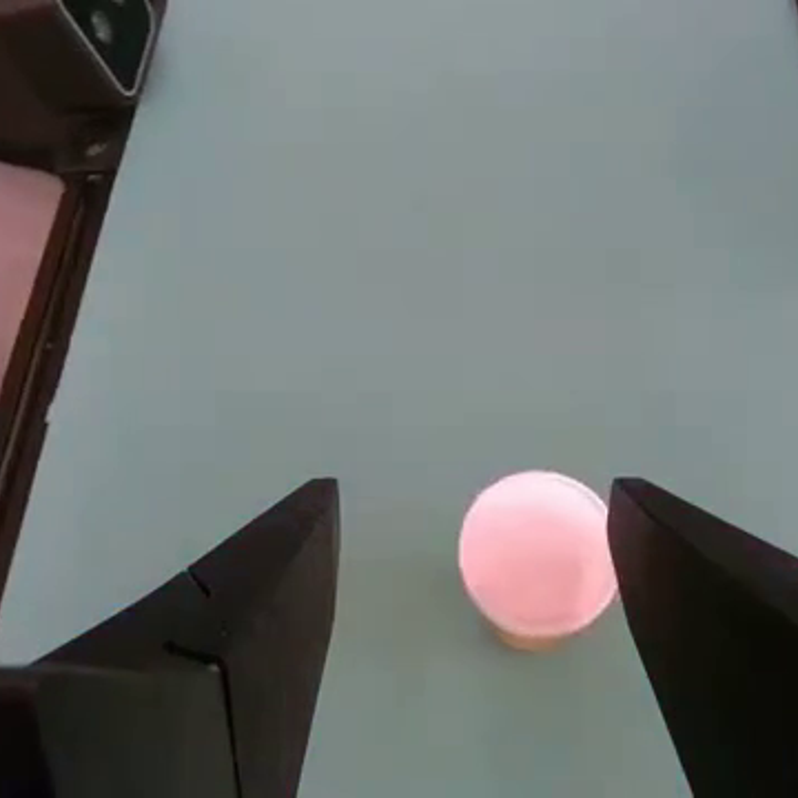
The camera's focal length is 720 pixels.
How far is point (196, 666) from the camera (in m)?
0.057
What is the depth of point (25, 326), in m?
0.214
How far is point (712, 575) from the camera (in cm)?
7.8
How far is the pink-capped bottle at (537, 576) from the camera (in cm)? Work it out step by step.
Real size ≈ 2.7 cm
Edge pixels: (523, 473), (548, 646)
Size in the image = √((548 - 523)² + (646 - 473)²) = 175 px
Distance from the camera = focal length × real size / size in the image = 720 × 2.7 / 175 = 11.1 cm
